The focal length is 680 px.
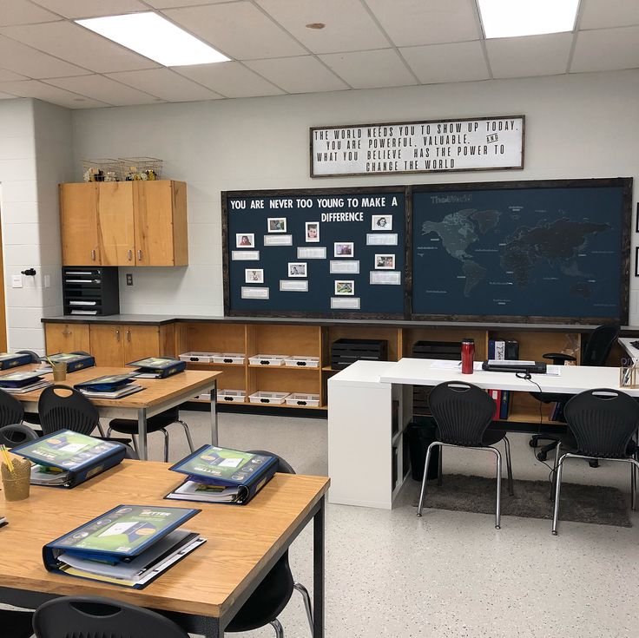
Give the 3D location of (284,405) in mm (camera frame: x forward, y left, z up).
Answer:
(6418, 333, -823)

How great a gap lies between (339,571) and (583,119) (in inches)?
172

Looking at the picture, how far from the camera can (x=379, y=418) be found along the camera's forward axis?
4.05 m

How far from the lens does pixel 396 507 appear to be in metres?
4.10

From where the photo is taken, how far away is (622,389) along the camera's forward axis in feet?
12.1

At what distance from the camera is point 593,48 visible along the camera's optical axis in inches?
197

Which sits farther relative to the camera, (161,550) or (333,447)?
(333,447)

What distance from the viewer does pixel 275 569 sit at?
2.30 m

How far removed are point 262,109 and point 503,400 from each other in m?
3.53

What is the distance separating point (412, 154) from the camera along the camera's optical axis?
242 inches

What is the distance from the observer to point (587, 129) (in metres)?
5.74

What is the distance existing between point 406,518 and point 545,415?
248 centimetres

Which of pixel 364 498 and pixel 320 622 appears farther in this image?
pixel 364 498

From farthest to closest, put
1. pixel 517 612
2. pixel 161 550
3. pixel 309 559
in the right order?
pixel 309 559 → pixel 517 612 → pixel 161 550

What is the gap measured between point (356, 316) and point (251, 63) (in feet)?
7.98

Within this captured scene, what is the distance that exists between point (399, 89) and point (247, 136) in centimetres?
153

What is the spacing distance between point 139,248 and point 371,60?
290 centimetres

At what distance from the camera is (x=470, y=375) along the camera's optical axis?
161 inches

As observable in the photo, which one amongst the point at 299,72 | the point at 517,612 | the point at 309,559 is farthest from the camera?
the point at 299,72

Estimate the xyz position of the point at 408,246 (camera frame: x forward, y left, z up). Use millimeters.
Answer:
(6211, -817, 669)

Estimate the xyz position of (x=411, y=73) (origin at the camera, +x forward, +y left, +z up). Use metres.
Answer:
(5.69, -0.77, 2.06)

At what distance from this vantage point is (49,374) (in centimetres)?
442

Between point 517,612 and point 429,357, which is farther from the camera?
point 429,357
